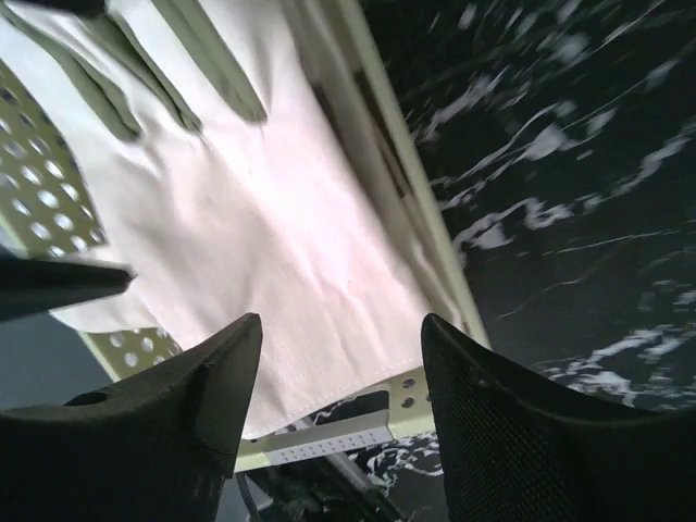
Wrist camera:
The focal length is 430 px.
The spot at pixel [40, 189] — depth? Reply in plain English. The spot at pixel [40, 189] is at a depth of 23.9 centimeters.
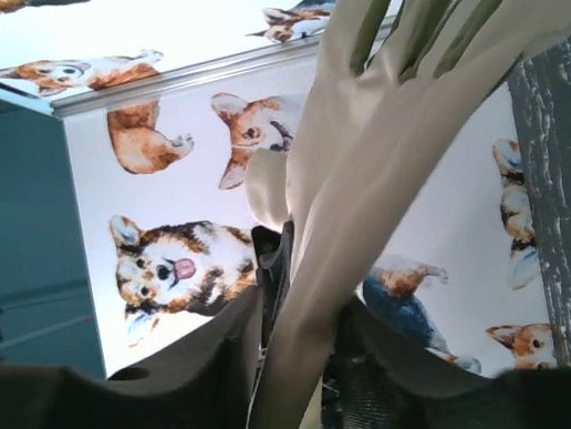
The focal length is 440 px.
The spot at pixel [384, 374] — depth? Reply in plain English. The spot at pixel [384, 374] is at a depth of 7.1 centimeters.
